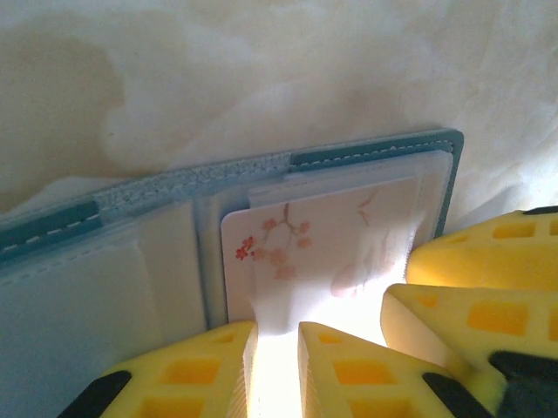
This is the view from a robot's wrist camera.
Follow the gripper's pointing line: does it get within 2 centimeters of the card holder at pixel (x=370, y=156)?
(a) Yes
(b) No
b
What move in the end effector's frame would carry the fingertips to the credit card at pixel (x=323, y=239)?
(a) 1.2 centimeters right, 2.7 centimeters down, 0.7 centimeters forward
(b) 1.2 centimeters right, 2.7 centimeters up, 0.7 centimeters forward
b
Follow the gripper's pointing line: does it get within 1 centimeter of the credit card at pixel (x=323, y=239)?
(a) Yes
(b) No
b
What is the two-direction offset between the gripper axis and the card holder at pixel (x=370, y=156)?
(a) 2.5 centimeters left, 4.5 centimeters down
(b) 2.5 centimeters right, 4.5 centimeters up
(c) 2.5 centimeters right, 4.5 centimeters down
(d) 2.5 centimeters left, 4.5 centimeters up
b
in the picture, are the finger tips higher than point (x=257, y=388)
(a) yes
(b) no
a
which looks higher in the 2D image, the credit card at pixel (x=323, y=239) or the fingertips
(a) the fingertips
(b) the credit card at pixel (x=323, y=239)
b
